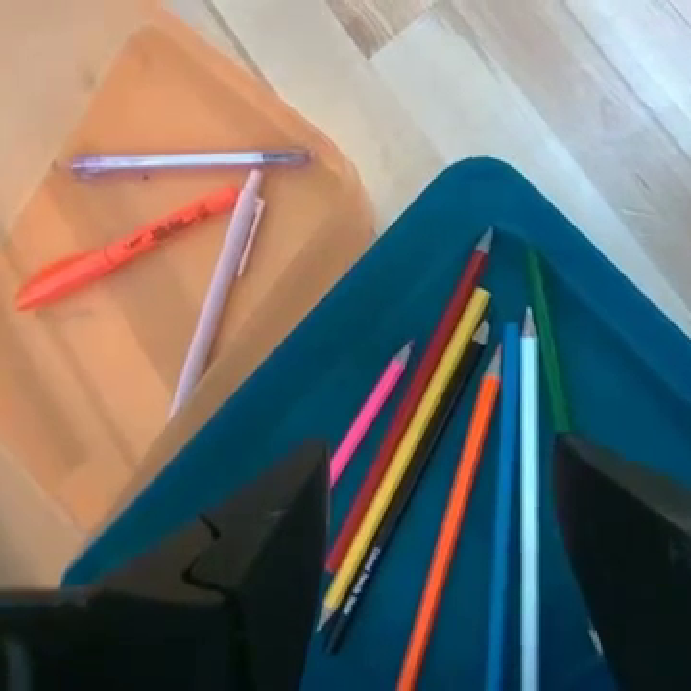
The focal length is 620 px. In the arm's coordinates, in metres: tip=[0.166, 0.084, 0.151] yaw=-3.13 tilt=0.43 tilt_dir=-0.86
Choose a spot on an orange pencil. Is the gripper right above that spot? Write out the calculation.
Orange pencil: at (488, 390)
Where the gripper would land: (511, 380)
Gap right in the image ≈ -0.009 m
Gap up in the image ≈ -0.005 m
Image right, in the arm's axes = (cos(yaw), sin(yaw)) = (cos(-3.13), sin(-3.13)) = (-1.000, -0.012)
Image up, in the arm's axes = (-sin(yaw), cos(yaw)) = (0.012, -1.000)
Move = gap right × image right + gap up × image up = -0.009 × (-1.000, -0.012) + (-0.005) × (0.012, -1.000) = (0.009, 0.005) m
Goal = tip + move = (0.166, 0.084) + (0.009, 0.005) = (0.175, 0.089) m
Distance to move = √(0.009² + 0.005²) = 0.010 m
Lined up (within 0.02 m)? 0.010 < 0.02, so yes
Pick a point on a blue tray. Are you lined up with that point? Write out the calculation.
Blue tray: at (663, 409)
Where the gripper would land: (511, 380)
Gap right in the image ≈ 0.061 m
Gap up in the image ≈ -0.012 m
Image right, in the arm's axes = (cos(yaw), sin(yaw)) = (cos(-3.13), sin(-3.13)) = (-1.000, -0.012)
Image up, in the arm's axes = (-sin(yaw), cos(yaw)) = (0.012, -1.000)
Move = gap right × image right + gap up × image up = 0.061 × (-1.000, -0.012) + (-0.012) × (0.012, -1.000) = (-0.061, 0.011) m
Goal = tip + move = (0.166, 0.084) + (-0.061, 0.011) = (0.105, 0.095) m
Distance to move = √((-0.061)² + 0.011²) = 0.062 m
Lined up (within 0.02 m)? 0.062 ≥ 0.02, so no
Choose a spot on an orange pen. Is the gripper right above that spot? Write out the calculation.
Orange pen: at (79, 269)
Where the gripper would land: (511, 380)
Gap right in the image ≈ -0.220 m
Gap up in the image ≈ 0.051 m
Image right, in the arm's axes = (cos(yaw), sin(yaw)) = (cos(-3.13), sin(-3.13)) = (-1.000, -0.012)
Image up, in the arm's axes = (-sin(yaw), cos(yaw)) = (0.012, -1.000)
Move = gap right × image right + gap up × image up = -0.220 × (-1.000, -0.012) + 0.051 × (0.012, -1.000) = (0.221, -0.048) m
Goal = tip + move = (0.166, 0.084) + (0.221, -0.048) = (0.387, 0.036) m
Distance to move = √(0.221² + (-0.048)²) = 0.226 m
Lined up (within 0.02 m)? 0.226 ≥ 0.02, so no
